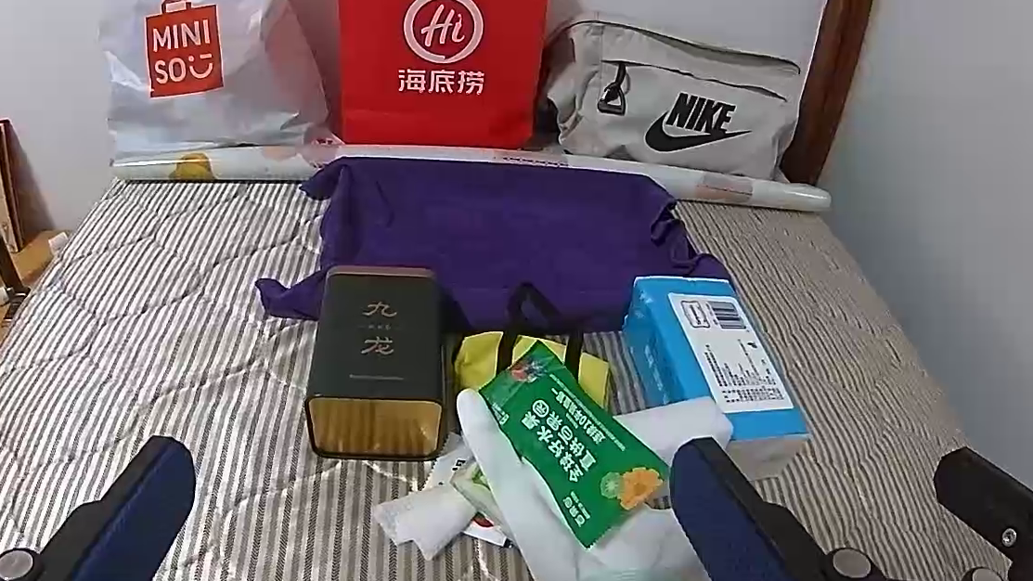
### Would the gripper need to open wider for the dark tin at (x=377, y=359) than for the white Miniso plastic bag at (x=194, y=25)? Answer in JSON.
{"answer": "no"}

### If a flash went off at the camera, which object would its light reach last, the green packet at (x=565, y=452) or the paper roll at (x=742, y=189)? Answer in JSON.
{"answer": "the paper roll"}

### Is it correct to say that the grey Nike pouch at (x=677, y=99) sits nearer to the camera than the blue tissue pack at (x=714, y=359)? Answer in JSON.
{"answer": "no"}

